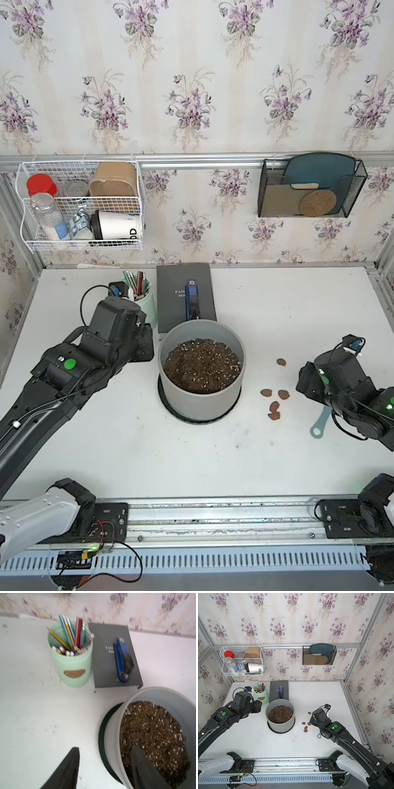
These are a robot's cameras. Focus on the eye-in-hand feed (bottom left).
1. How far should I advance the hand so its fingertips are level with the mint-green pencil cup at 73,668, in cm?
The mint-green pencil cup at 73,668: 20.7 cm.
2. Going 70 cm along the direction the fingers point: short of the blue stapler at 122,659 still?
no
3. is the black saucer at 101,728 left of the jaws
yes
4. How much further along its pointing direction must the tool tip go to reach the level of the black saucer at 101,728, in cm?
The black saucer at 101,728: 19.1 cm.
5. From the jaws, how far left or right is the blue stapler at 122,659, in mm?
Roughly 52 mm to the right for the blue stapler at 122,659.
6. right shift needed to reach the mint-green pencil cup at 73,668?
no
